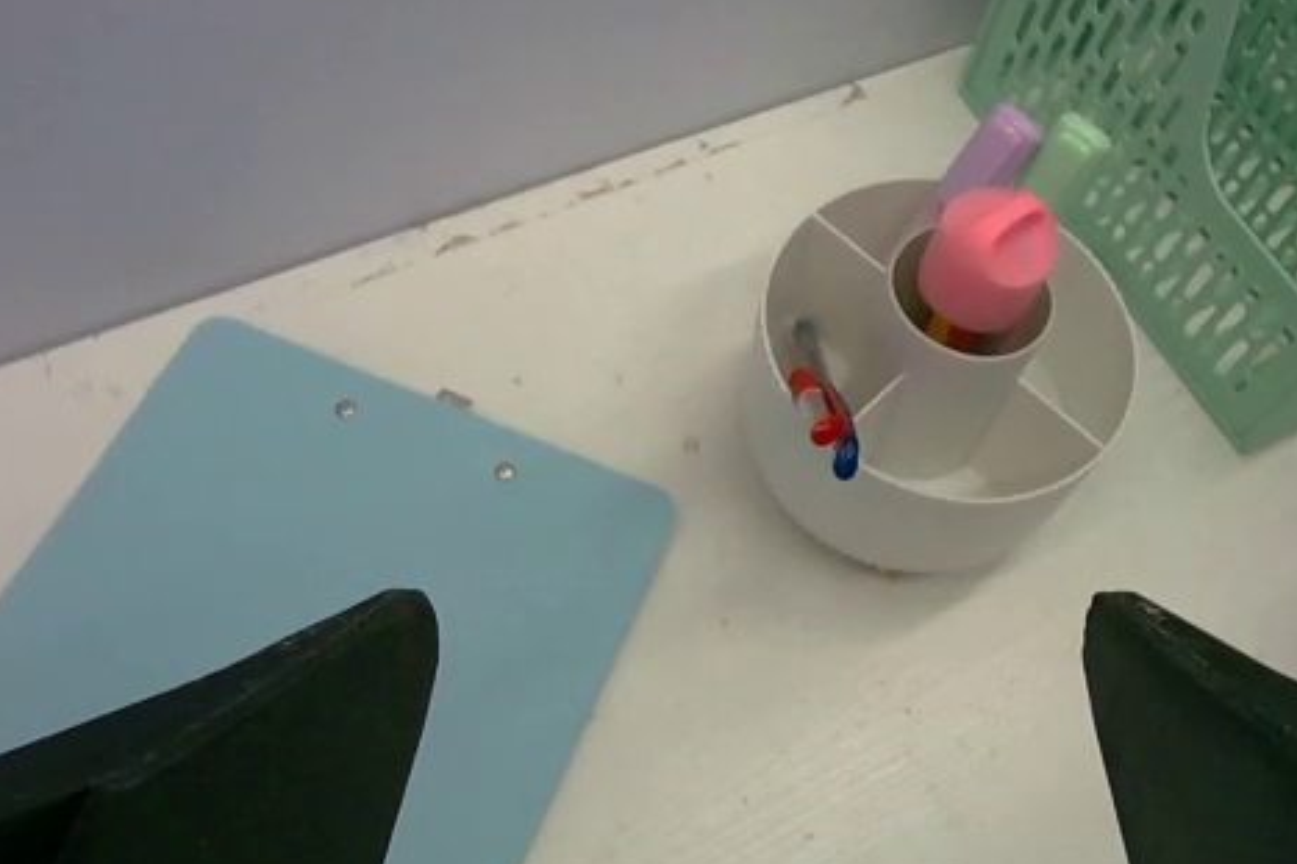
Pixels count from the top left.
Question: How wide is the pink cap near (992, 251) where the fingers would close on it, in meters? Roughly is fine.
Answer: 0.04 meters.

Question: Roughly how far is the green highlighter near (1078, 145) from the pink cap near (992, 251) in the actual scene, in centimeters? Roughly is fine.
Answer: 9 centimeters.

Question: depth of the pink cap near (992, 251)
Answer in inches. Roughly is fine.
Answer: 14 inches.

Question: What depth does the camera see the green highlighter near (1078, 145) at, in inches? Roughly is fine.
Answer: 16 inches.

